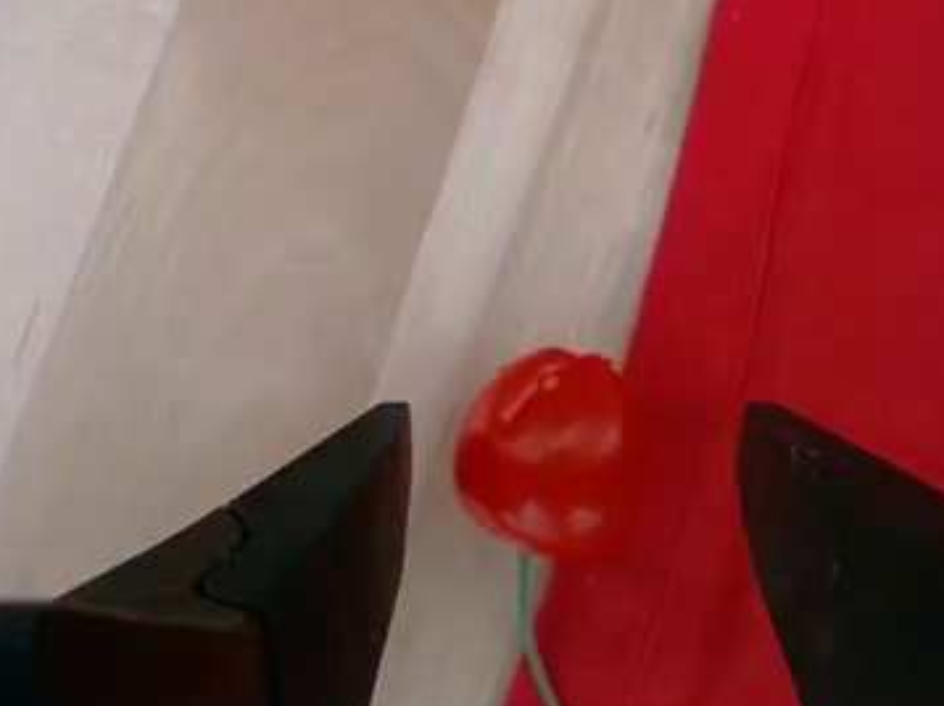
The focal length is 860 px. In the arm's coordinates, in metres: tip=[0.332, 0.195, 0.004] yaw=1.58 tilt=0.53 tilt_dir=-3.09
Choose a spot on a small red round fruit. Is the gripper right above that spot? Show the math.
Small red round fruit: pixel (539, 451)
Spot straight below the gripper: (582, 442)
Error right in the image ≈ -0.005 m
Error up in the image ≈ -0.001 m
Image right, in the arm's axes = (cos(yaw), sin(yaw)) = (cos(1.58), sin(1.58)) = (-0.009, 1.000)
Image up, in the arm's axes = (-sin(yaw), cos(yaw)) = (-1.000, -0.009)
Move = error right × image right + error up × image up = -0.005 × (-0.009, 1.000) + (-0.001) × (-1.000, -0.009) = (0.001, -0.005) m
Target = tip + move = (0.332, 0.195) + (0.001, -0.005) = (0.333, 0.190) m
Length of the move = √(0.001² + (-0.005)²) = 0.005 m
Lined up (within 0.02 m)? 0.005 < 0.02, so yes
